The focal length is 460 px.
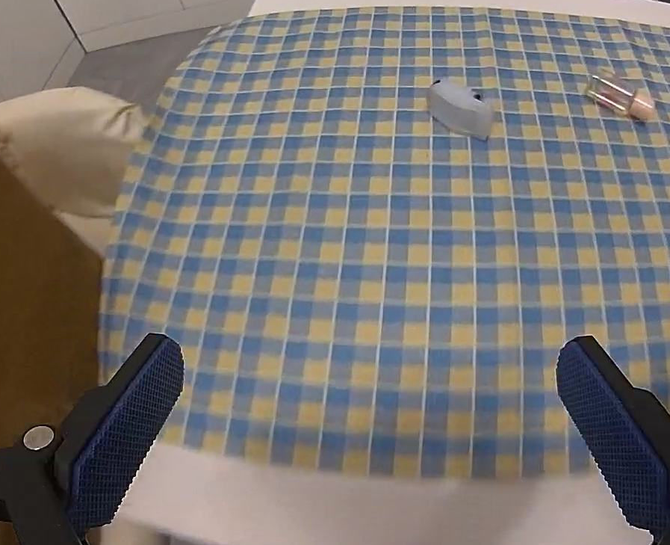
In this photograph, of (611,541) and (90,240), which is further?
(90,240)

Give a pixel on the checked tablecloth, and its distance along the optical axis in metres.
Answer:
(408, 243), 0.304 metres

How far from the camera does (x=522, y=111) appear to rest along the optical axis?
33.4cm

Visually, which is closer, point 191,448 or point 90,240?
point 191,448

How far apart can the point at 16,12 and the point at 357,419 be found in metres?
1.37

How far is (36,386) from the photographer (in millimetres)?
248

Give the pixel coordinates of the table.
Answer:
(371,519)

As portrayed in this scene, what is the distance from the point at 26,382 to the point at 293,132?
275mm

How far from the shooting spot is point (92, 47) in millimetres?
1235

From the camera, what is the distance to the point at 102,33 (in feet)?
3.89

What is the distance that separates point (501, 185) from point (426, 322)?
115 mm

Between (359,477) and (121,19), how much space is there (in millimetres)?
1417

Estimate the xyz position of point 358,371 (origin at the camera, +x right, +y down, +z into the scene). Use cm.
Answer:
(1.4, 6.0, 27.6)

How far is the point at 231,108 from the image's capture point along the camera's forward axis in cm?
38.2

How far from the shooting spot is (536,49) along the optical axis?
360mm

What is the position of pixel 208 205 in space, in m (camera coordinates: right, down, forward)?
(-0.098, -0.049, 0.342)

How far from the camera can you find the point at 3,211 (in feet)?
0.72

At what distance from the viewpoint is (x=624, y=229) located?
280 mm

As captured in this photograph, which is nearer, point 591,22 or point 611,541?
point 611,541
